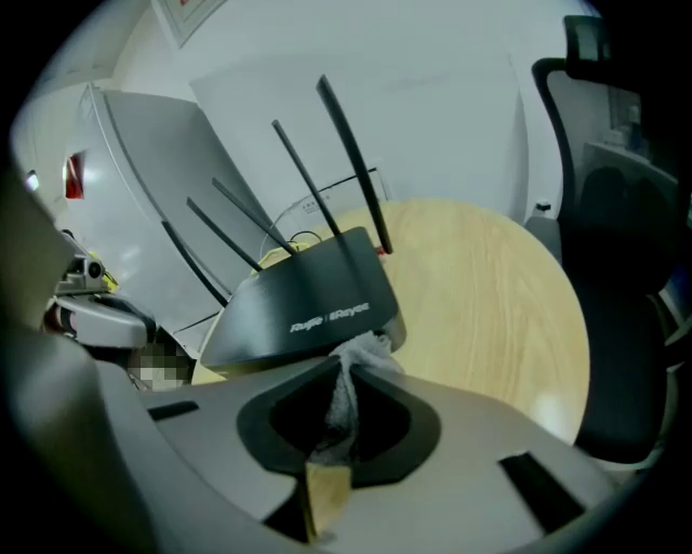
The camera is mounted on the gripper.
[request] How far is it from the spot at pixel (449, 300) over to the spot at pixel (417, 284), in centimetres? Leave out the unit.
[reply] 4.0
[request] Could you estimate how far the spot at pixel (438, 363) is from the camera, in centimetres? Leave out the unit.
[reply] 10.8
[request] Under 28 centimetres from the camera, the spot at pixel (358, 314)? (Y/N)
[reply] Y
